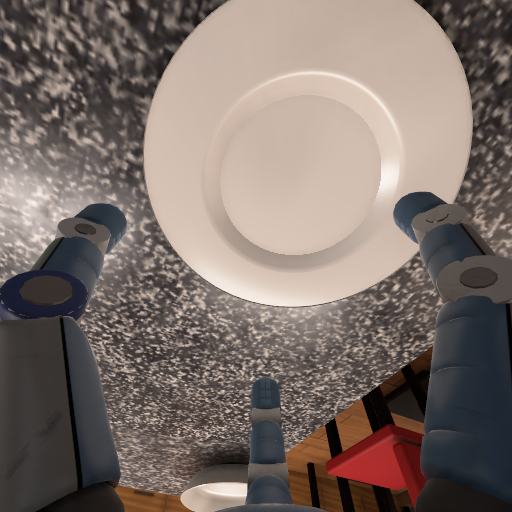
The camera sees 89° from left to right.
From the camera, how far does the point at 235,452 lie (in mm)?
528

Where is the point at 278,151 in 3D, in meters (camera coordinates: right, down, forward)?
(0.018, -0.086, 0.213)

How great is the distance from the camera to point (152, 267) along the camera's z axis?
28.3 cm

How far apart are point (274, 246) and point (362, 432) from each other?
94.15 inches

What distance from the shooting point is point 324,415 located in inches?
17.57

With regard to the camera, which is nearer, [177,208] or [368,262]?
[177,208]

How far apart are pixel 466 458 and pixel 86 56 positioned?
10.76 inches

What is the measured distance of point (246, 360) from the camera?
368mm

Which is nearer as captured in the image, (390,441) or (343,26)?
(343,26)

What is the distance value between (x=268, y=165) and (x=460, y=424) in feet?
0.673

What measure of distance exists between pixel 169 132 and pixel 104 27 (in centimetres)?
7.5

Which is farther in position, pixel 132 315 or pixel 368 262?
pixel 132 315

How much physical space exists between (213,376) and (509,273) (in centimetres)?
39.3

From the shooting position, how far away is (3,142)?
216 mm

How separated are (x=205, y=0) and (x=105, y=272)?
10.11 inches

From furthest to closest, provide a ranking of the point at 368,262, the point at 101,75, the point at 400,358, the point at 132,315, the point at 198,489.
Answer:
1. the point at 198,489
2. the point at 400,358
3. the point at 132,315
4. the point at 368,262
5. the point at 101,75

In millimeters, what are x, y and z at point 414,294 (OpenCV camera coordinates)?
(183, 44, 299)

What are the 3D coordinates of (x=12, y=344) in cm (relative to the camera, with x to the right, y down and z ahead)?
(-5.0, 1.8, 5.4)

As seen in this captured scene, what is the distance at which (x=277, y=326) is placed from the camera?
12.99 inches

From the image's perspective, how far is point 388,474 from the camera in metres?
1.259

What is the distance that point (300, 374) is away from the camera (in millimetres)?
384

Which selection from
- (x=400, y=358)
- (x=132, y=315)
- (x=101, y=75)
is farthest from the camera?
(x=400, y=358)

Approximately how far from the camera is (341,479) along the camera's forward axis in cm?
197.0
